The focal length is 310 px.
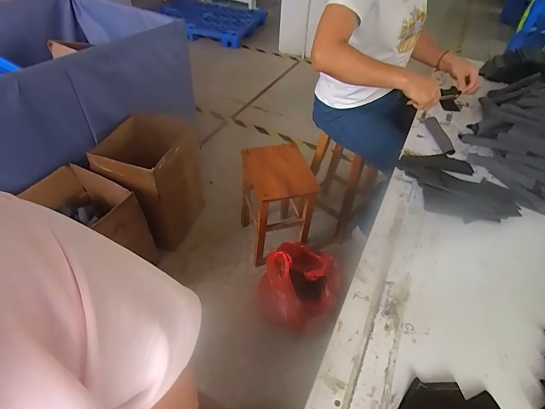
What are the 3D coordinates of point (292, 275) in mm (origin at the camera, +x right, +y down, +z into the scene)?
(76, 271, 1174)

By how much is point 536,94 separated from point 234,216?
1297 mm

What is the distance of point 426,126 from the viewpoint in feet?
3.047

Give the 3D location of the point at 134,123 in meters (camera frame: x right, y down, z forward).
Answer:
(-0.617, -0.362, 1.384)

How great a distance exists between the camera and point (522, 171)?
746 millimetres

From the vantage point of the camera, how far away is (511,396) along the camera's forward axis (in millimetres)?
426

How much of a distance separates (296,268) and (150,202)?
76.0 cm

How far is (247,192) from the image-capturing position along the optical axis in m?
1.472

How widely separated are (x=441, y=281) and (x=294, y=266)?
694mm

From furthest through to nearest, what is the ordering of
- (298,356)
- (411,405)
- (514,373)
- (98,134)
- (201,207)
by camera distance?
(201,207) → (98,134) → (298,356) → (514,373) → (411,405)

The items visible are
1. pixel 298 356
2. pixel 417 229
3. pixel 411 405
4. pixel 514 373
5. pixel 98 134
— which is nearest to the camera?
pixel 411 405

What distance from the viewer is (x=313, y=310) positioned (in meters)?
1.137

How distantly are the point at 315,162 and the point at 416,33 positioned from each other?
62.5 centimetres

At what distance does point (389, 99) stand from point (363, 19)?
11.21 inches

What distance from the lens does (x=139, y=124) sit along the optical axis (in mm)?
1382

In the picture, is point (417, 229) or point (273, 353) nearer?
point (417, 229)

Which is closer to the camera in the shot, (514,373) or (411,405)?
(411,405)

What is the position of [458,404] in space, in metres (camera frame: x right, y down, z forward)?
(0.242, 0.258, 0.400)

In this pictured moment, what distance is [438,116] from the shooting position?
3.151 ft

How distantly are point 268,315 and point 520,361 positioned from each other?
0.895 metres

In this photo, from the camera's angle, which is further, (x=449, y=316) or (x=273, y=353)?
(x=273, y=353)

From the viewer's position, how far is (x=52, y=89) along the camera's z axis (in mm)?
1201

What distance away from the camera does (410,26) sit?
0.922 m
